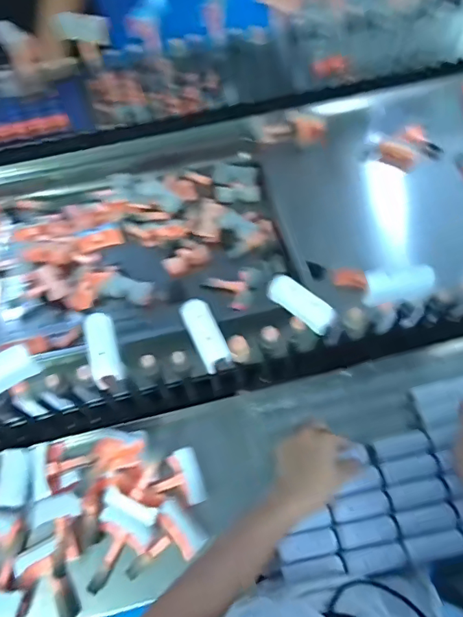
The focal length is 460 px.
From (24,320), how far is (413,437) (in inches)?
26.04

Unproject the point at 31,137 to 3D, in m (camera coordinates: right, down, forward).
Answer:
(-0.415, -0.356, 0.956)

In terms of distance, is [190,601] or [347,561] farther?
[347,561]

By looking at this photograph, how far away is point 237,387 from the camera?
2.326 feet

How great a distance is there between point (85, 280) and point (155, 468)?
35.0cm

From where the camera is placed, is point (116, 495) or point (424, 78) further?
point (424, 78)

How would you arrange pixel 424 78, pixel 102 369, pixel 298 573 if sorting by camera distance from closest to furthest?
pixel 102 369 < pixel 298 573 < pixel 424 78

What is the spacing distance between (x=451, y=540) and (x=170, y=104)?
0.944 meters

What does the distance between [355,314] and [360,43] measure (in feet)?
2.187

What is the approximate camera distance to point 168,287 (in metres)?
0.814

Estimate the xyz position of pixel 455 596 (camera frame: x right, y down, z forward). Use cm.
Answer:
(62.1, 79.9, 127.7)

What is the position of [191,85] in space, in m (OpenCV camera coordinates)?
(-0.085, -0.477, 0.987)

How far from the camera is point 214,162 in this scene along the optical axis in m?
0.933

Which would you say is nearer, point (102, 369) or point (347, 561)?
point (102, 369)

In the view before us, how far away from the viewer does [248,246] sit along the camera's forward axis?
2.806 feet

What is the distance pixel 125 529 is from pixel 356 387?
408 millimetres

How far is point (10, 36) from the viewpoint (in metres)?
0.763

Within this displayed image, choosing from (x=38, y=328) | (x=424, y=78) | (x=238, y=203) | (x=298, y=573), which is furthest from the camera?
(x=424, y=78)

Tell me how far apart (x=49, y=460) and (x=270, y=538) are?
34.2 centimetres

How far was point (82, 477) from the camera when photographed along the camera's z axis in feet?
2.098

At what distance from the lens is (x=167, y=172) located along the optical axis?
0.930 meters

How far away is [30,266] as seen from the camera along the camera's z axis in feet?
2.712

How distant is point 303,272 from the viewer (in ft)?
2.594
